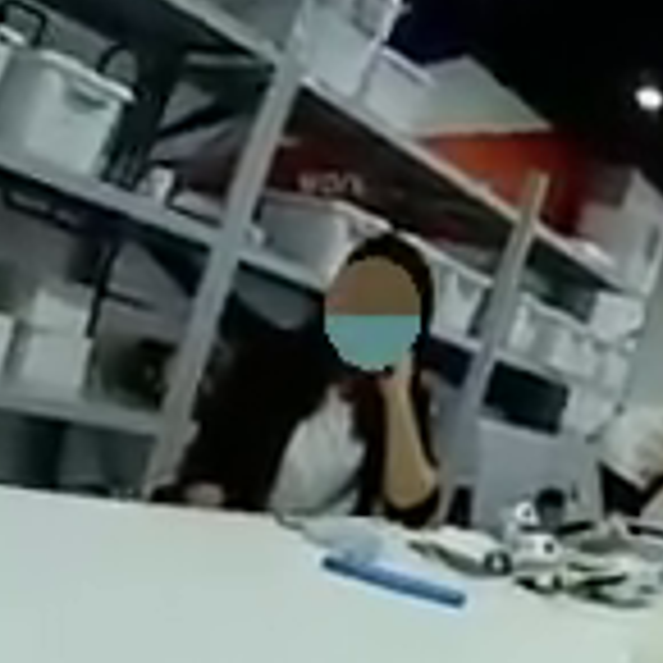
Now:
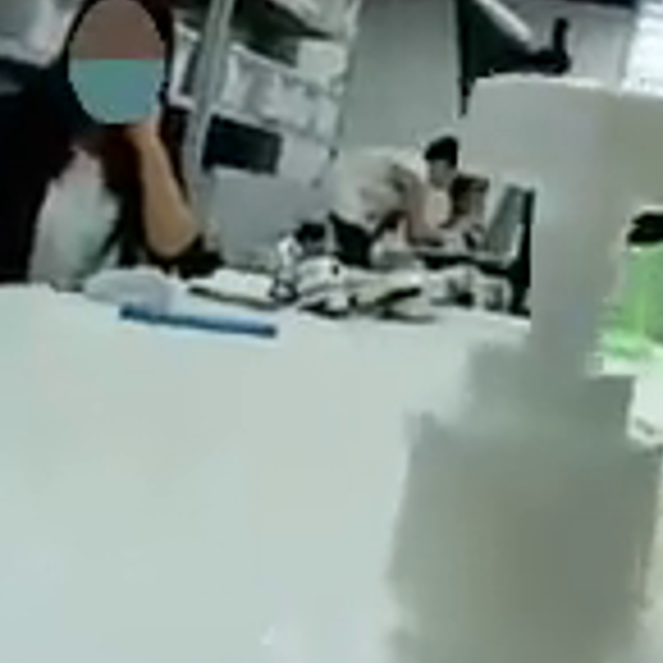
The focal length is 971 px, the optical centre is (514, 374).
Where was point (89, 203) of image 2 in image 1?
[335, 444]
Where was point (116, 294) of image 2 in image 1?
[329, 541]
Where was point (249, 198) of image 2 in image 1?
[506, 454]
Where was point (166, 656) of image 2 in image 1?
out of view
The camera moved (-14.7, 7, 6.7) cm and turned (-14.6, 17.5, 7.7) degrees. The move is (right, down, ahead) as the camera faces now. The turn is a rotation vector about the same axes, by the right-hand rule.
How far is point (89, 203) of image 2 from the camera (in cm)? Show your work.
In image 1: (335, 444)
Lens distortion: too large to triangulate
Estimated depth ≈ 158.7 cm
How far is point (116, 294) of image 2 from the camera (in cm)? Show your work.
In image 1: (329, 541)
Lens distortion: too large to triangulate
Estimated depth ≈ 125.1 cm
